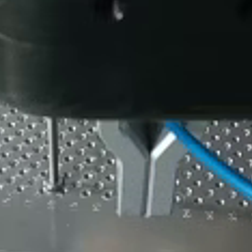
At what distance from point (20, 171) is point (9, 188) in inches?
0.89

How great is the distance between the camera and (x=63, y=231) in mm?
550

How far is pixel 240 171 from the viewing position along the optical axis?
61.3cm

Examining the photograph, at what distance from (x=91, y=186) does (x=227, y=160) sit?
133mm

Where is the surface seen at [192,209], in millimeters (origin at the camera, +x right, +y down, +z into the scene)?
(59, 74, 575)

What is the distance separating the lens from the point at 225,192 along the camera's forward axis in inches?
23.25

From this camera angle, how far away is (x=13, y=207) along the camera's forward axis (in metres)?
0.564

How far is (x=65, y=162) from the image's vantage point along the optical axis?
606 mm

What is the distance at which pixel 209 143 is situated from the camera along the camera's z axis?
0.635 m

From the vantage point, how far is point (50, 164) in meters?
0.566

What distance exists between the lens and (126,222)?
560mm

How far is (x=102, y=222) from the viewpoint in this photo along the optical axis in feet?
1.833

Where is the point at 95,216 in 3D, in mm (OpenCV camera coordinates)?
(-26, 79, 563)

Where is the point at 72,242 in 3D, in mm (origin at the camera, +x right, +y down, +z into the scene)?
(-45, 98, 542)

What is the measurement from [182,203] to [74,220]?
0.319ft
